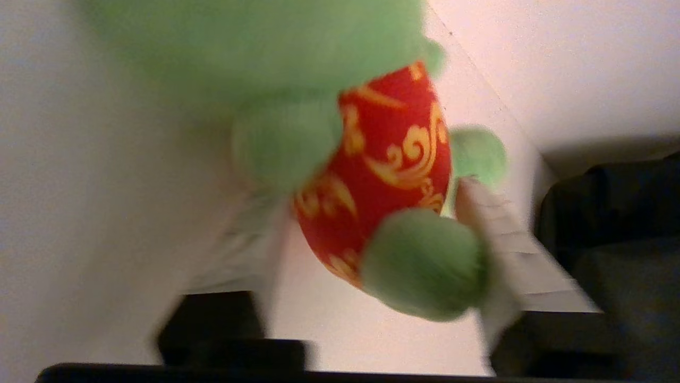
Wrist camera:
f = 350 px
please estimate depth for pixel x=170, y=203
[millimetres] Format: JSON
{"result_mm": 131}
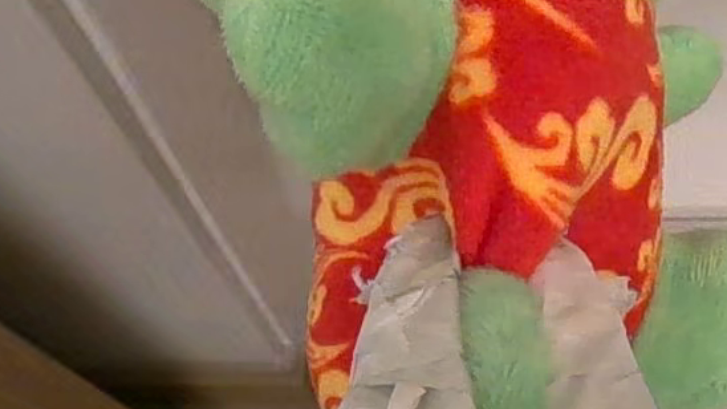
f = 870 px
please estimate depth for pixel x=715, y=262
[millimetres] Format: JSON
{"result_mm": 165}
